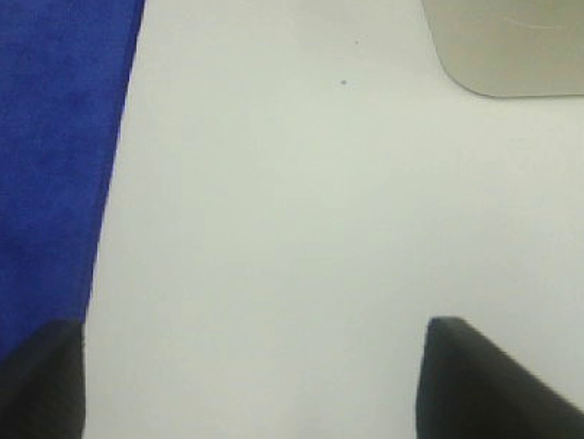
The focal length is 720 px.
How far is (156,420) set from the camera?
319 millimetres

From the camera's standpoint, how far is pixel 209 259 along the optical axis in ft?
1.175

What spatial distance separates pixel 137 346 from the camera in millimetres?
333

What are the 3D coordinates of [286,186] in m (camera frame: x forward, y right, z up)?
(0.383, -0.003, 0.017)

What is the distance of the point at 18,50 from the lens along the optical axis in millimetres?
406

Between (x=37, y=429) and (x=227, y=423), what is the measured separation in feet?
0.773

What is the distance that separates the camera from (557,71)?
1.347 feet

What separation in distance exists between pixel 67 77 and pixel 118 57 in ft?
0.104

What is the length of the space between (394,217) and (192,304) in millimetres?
115

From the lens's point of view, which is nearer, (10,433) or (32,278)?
(10,433)

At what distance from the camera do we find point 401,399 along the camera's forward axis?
336 mm

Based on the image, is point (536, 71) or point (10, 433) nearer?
point (10, 433)

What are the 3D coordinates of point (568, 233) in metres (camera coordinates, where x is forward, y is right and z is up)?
(0.389, 0.143, -0.007)

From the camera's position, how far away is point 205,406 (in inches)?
12.76

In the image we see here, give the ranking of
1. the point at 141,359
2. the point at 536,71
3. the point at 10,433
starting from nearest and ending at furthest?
1. the point at 10,433
2. the point at 141,359
3. the point at 536,71

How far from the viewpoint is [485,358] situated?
0.341ft

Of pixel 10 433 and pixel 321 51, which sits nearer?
pixel 10 433

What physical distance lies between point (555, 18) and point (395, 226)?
5.15 inches

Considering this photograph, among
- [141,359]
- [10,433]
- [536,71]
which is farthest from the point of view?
[536,71]

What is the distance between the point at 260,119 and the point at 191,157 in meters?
0.046

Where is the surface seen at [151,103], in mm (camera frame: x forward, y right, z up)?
(400, -78, 65)

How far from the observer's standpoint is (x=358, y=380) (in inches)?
13.31

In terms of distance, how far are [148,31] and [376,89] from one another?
140mm
